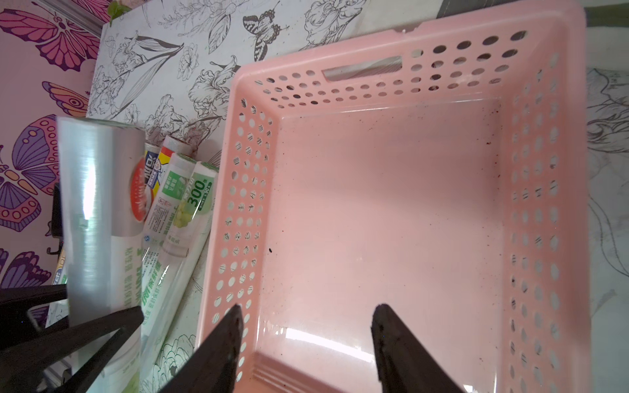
Query: If you were aiming the camera, would you swing it left or right to put the whitish plastic wrap roll seen at (101,148) dead centre? Return JSON.
Result: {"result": "left"}
Query: If this image were rotated 180 degrees, which side of the gripper would the whitish plastic wrap roll seen at (101,148) be on, left or right? Return JSON.
Result: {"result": "right"}
